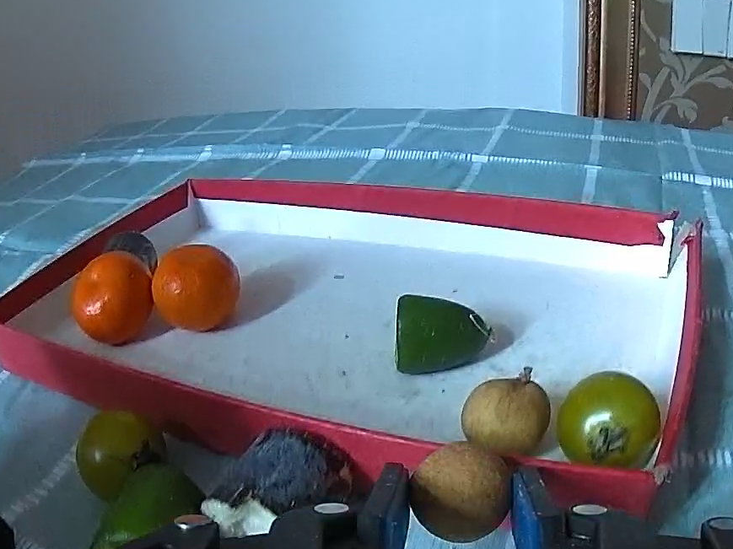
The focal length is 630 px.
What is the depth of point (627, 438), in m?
0.188
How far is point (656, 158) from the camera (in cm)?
49.6
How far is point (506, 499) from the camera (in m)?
0.134
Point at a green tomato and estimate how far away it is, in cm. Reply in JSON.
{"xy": [607, 415], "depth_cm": 19.1}
